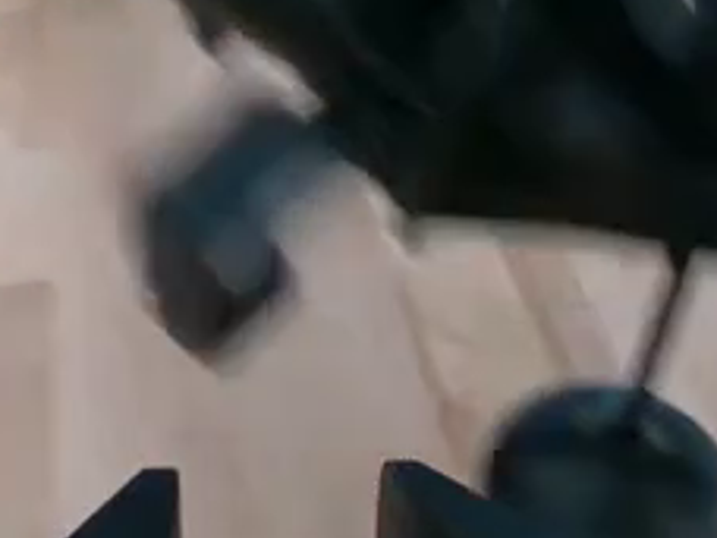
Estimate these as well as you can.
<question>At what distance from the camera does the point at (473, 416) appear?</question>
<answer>0.378 m.</answer>
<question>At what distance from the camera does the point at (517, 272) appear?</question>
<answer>0.432 m.</answer>
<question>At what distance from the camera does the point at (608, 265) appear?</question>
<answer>0.437 m.</answer>
